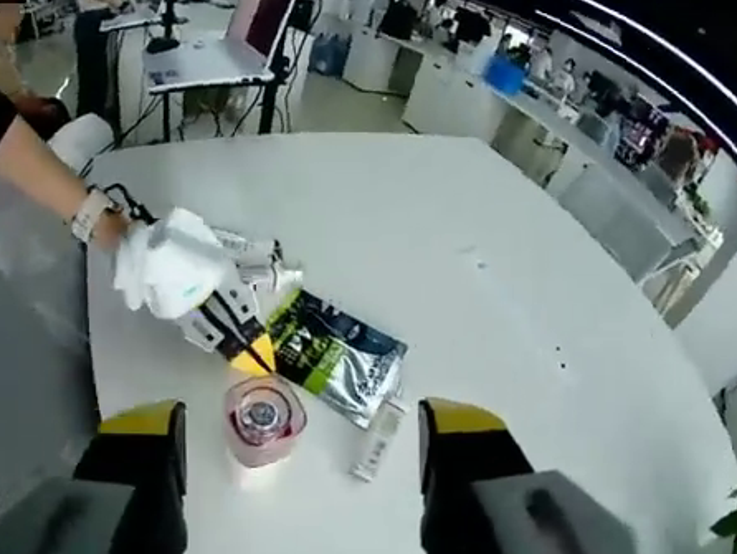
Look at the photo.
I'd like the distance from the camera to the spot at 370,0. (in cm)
About 290.3cm from the camera.

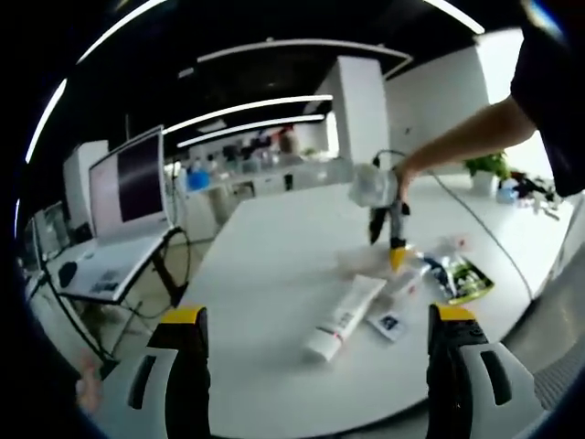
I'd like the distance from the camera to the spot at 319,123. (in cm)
About 444.7cm from the camera.

